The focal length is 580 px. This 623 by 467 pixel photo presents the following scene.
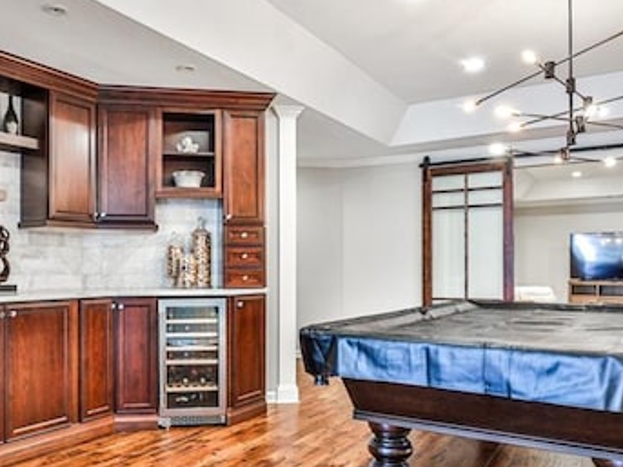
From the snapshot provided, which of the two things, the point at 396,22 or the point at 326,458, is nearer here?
the point at 326,458

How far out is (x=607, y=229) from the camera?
10.6 meters

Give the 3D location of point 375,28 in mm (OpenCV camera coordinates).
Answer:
(425, -1463, 4330)

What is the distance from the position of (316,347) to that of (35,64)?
2.72 m

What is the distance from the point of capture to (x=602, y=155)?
22.8ft

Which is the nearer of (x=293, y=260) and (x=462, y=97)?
(x=293, y=260)

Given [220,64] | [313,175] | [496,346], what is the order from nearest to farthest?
[496,346]
[220,64]
[313,175]

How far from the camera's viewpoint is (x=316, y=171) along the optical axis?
7770 millimetres

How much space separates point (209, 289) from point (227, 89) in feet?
4.92

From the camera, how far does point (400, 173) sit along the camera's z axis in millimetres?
7431

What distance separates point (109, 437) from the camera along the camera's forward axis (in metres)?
3.64

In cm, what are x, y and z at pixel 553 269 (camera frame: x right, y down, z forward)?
(414, 66, 1081)

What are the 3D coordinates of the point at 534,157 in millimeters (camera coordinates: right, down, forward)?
(2385, -817, 6791)

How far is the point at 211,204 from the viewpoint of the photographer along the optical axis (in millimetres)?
4617

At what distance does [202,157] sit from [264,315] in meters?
1.32

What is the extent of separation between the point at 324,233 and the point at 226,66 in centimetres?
417

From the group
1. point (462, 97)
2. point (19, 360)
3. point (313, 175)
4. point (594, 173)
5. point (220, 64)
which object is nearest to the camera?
point (19, 360)

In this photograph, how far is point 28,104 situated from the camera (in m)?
3.88

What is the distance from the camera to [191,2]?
331 cm

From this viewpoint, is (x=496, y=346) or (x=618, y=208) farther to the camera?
(x=618, y=208)

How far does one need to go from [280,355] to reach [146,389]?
50.6 inches

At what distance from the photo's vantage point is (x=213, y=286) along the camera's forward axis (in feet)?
14.7

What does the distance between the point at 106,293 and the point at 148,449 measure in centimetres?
107
